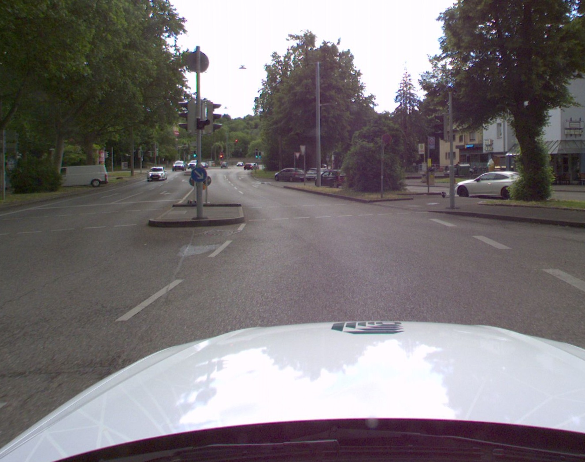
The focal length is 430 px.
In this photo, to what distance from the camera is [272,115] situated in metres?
65.9

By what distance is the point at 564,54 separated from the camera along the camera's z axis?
13.3 meters

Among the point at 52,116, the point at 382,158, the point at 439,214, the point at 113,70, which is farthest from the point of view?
the point at 52,116

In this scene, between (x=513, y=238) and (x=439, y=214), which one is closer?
(x=513, y=238)

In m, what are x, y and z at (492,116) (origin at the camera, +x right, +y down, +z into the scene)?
(7.61, -4.20, 14.79)

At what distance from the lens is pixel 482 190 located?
21170 millimetres

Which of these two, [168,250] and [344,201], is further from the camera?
[344,201]

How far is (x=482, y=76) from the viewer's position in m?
13.8

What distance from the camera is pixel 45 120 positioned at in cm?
3700

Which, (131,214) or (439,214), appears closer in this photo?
(439,214)

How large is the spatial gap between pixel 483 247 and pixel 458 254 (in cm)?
88

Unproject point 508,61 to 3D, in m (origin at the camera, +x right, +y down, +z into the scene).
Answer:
(7.28, -5.57, 12.76)

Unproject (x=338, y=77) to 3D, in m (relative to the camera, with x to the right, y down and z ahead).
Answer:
(7.21, -23.37, 63.11)

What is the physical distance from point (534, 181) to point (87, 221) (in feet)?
48.4

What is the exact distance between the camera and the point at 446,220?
1149 cm

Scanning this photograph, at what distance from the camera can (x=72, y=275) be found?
23.0 feet

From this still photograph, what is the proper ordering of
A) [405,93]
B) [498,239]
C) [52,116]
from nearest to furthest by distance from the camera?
[498,239] < [52,116] < [405,93]

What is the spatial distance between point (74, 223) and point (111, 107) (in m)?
29.8

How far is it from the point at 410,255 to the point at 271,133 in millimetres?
48870

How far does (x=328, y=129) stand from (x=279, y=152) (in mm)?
25383

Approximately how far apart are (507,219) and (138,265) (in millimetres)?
9277

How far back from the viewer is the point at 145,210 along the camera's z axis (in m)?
16.4

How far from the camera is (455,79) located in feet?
44.9
